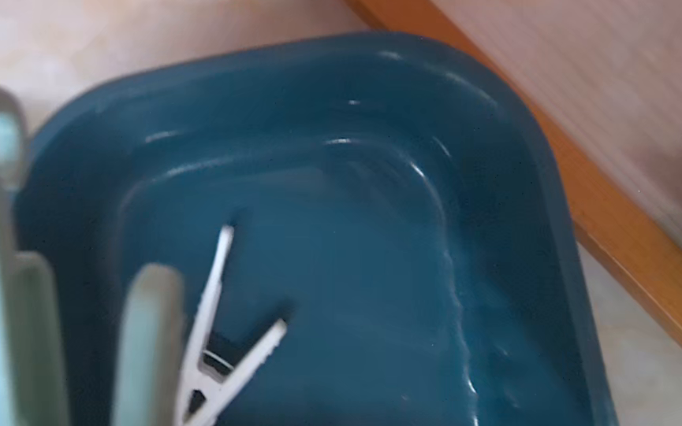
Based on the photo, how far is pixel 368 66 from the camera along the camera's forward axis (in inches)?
6.91

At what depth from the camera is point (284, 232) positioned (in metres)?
0.215

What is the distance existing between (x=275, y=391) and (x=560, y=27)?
176mm

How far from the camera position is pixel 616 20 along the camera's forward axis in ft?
0.770

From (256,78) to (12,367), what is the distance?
11.6 cm

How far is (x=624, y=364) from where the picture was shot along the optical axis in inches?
8.86

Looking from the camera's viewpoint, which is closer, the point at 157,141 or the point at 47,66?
the point at 157,141

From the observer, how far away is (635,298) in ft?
0.707

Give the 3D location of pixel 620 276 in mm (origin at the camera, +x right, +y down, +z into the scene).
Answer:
(96, 21, 213)

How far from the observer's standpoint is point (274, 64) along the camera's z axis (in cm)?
16.4

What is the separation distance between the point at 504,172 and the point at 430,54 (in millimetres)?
42

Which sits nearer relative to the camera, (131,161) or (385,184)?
(131,161)

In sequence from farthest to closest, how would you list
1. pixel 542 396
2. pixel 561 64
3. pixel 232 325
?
pixel 561 64
pixel 232 325
pixel 542 396

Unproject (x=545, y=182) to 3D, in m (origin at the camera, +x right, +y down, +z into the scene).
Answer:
(0.055, -0.008, 0.163)

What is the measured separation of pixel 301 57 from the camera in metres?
0.166

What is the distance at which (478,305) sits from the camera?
0.215 metres

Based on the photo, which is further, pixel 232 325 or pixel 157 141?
pixel 232 325

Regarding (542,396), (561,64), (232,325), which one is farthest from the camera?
(561,64)

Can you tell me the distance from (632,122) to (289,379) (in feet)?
0.532

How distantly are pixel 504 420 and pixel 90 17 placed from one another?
0.737ft

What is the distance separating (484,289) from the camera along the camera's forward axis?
210 millimetres

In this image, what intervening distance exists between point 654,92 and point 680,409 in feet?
0.367

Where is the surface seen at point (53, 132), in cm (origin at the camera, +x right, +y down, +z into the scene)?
(-8.8, -2.3, 14.7)
